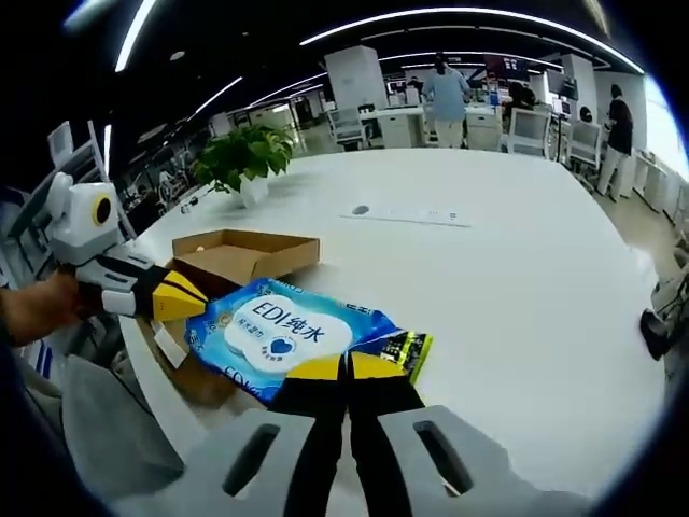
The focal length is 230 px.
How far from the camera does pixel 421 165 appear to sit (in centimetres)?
69.3

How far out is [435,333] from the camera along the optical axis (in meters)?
0.248

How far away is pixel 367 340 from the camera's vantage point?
13.9 cm

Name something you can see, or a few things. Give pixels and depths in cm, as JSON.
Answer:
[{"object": "wipes pack", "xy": [282, 336], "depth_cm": 14.8}, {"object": "potted plant", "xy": [245, 159], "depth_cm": 63.2}, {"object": "shoe box", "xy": [245, 256], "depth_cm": 40.6}]

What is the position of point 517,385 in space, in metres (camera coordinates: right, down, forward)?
(0.186, 0.141, 0.162)

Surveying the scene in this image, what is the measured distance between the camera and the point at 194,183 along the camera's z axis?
15.396 feet

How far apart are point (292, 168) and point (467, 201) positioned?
85.2cm

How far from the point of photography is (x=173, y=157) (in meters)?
4.455

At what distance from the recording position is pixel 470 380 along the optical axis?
18.8 cm

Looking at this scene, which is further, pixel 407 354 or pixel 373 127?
pixel 373 127

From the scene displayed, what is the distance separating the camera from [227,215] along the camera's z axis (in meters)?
0.756

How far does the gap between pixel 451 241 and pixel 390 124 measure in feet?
9.605

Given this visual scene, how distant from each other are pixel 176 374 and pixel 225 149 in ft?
2.100

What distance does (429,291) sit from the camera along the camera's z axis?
300mm

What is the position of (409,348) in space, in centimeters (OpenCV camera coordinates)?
(7.3, 10.7, 23.5)

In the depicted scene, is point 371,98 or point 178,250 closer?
point 178,250

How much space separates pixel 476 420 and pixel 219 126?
7140 mm

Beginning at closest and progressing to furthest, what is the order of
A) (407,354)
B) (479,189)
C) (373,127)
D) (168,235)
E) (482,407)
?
(482,407), (407,354), (479,189), (168,235), (373,127)
